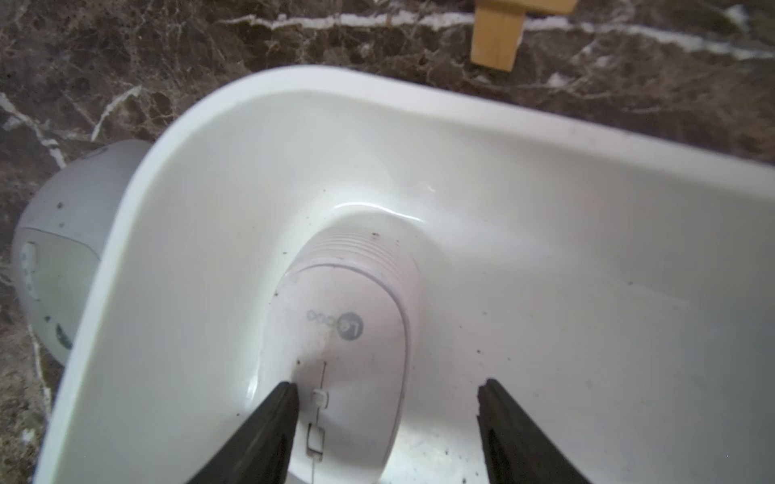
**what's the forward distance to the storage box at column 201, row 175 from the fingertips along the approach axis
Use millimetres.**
17 millimetres

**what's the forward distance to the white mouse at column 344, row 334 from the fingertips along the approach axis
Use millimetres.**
8 millimetres

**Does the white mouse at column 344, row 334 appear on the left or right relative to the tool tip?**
Left

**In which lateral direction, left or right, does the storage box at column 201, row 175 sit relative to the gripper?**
Left

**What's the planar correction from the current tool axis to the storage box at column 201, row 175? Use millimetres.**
55 millimetres to the left, then 69 millimetres up

